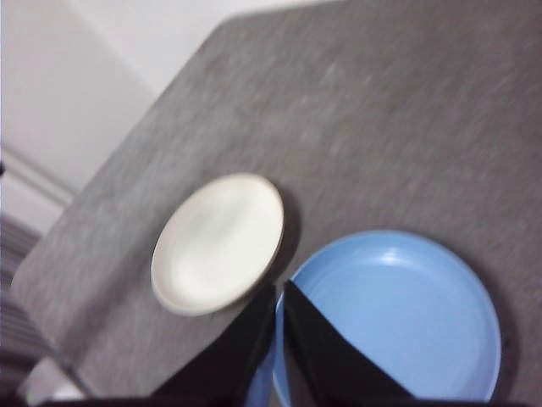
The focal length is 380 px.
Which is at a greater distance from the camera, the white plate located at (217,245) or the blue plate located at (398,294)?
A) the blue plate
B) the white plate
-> B
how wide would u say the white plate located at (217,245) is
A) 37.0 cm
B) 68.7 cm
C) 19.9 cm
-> C
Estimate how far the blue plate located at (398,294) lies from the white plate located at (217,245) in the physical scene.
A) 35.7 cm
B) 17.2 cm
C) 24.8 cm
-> C
